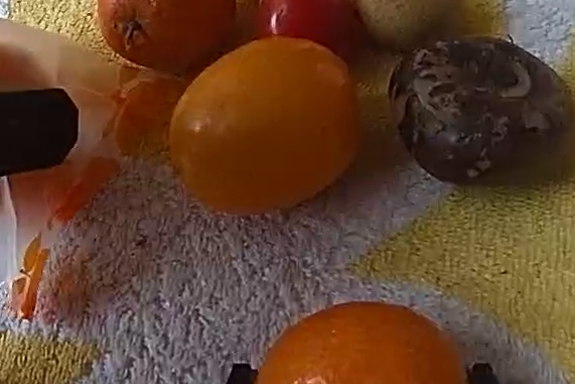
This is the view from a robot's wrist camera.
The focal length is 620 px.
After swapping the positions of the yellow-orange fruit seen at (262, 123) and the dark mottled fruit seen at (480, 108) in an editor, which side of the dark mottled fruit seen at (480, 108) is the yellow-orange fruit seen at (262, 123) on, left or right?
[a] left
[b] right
b

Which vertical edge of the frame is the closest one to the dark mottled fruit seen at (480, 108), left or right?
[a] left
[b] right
b

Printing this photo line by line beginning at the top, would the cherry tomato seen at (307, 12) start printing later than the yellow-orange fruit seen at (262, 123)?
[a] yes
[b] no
b

